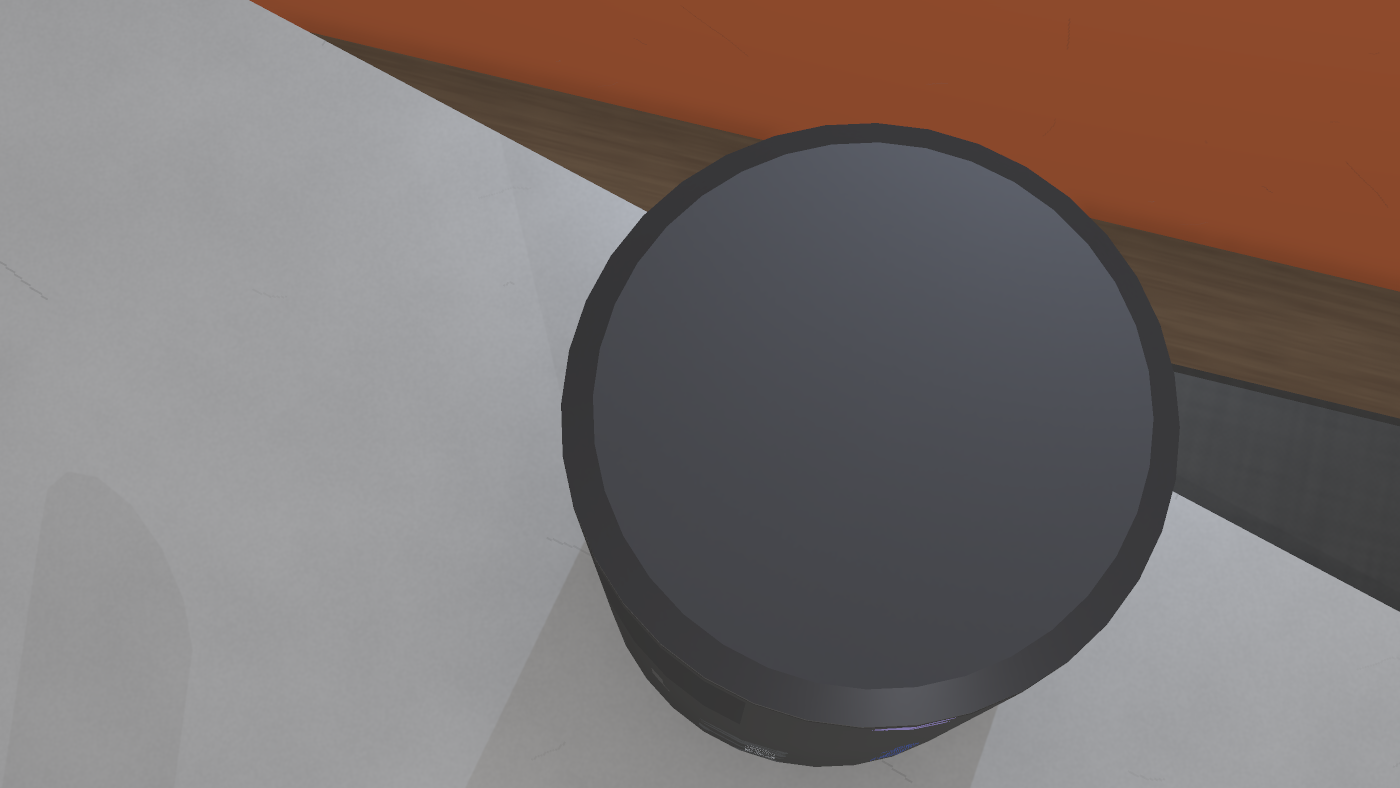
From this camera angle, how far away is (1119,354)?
238 millimetres

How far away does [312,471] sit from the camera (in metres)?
0.35

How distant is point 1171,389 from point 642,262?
0.07 meters

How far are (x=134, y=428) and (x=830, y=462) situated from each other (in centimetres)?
16.1

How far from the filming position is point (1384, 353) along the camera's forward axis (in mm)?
1193

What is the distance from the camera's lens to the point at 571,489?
0.24 meters

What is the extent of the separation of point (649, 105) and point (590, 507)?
99.8cm

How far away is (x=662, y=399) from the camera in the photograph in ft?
0.78

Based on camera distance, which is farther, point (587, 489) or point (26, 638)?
point (26, 638)

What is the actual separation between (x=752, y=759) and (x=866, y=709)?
0.11 m

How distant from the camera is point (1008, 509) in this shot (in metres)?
0.23

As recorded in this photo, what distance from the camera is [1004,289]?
24.0cm

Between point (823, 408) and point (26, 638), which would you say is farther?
point (26, 638)

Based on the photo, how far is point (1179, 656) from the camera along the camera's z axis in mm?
339

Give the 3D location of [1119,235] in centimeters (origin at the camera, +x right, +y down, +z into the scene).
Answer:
(25.3, -9.5, 121.0)

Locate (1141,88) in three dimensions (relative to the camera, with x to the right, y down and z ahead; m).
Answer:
(0.223, -0.155, 1.017)

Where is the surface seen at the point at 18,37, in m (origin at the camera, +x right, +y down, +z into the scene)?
(-0.124, -0.065, 0.365)

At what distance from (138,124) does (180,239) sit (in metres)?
0.02

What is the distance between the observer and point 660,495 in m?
0.23
